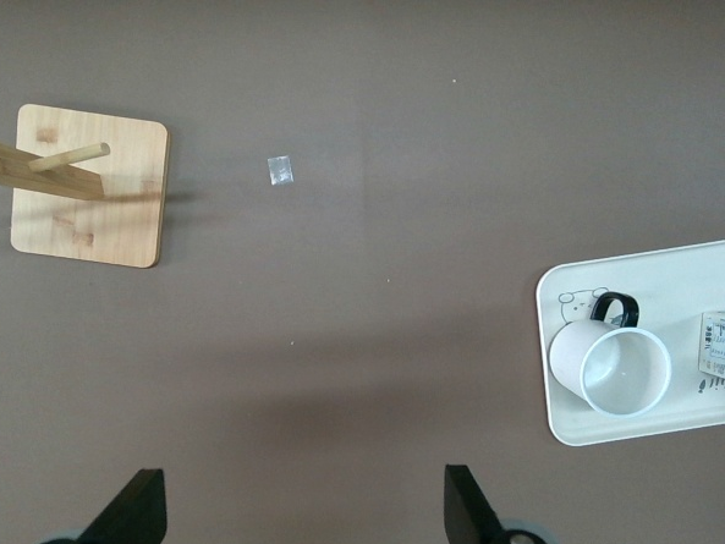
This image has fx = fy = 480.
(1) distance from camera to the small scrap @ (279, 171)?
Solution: 0.527 m
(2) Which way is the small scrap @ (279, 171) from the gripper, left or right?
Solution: left
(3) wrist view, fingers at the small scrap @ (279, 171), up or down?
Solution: up
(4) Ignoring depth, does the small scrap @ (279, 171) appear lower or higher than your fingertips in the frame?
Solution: higher
